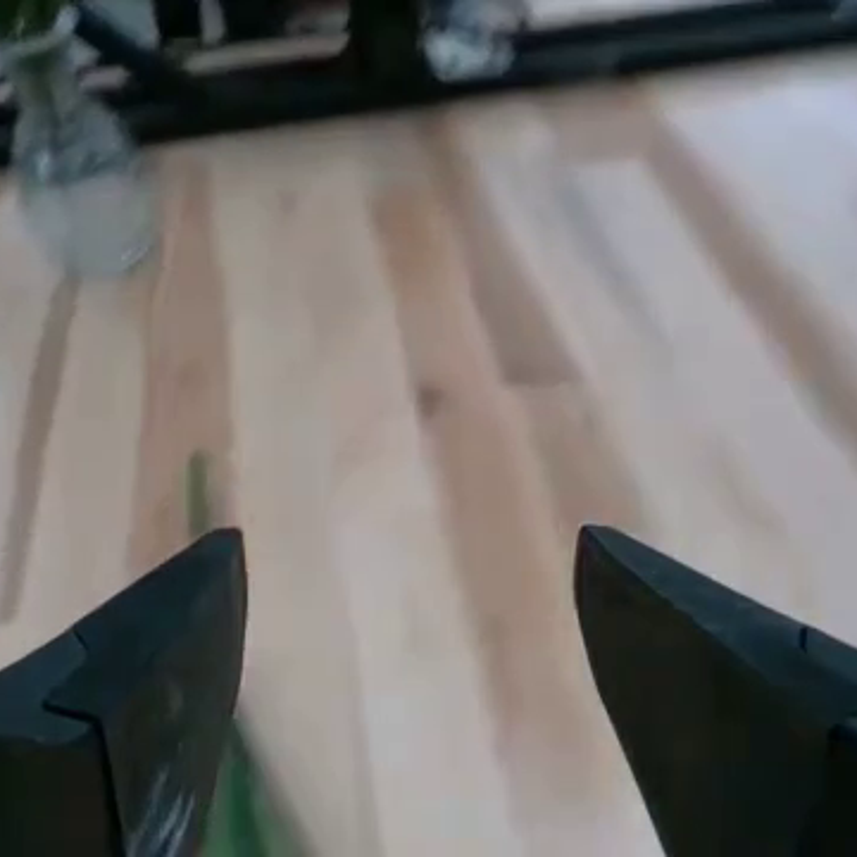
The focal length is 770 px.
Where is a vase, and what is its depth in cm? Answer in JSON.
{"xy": [74, 163], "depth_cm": 42.2}
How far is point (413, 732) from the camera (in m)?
0.267
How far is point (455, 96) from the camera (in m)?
0.556
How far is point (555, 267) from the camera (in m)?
0.424
